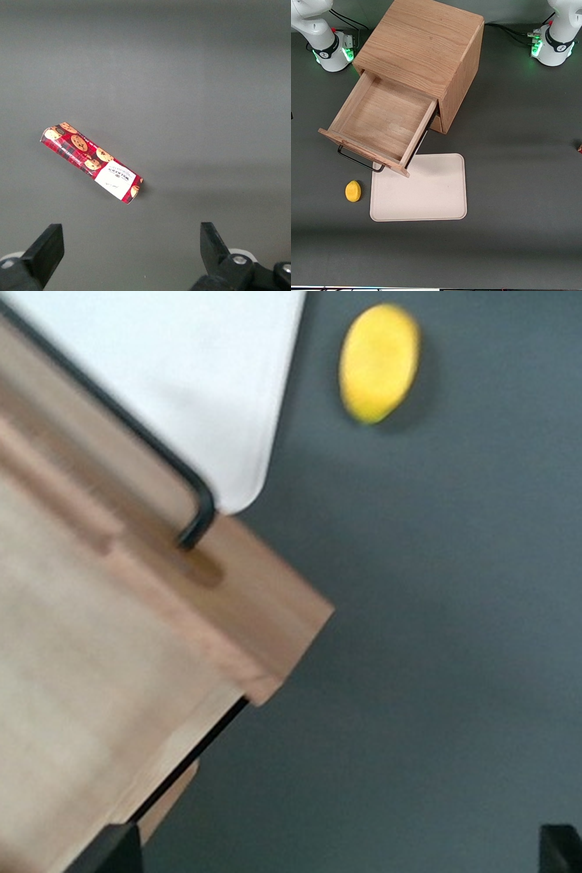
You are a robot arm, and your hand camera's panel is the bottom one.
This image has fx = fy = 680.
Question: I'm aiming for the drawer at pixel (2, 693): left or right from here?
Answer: Left

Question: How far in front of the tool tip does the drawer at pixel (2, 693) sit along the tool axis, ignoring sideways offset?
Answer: 218 mm

